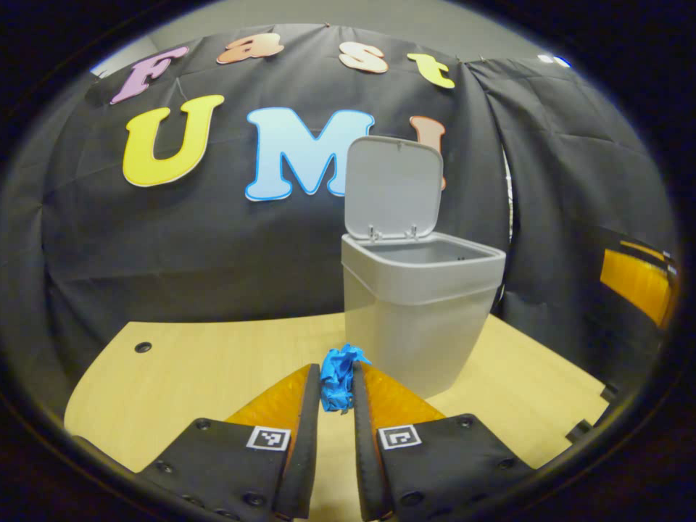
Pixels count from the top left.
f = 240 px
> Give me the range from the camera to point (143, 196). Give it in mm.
468 mm.
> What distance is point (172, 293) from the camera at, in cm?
57.8 cm.
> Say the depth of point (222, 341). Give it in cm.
51.5 cm.
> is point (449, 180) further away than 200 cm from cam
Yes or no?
No.
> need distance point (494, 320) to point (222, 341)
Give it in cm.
82.2 cm.
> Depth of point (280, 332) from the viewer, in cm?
58.4 cm.
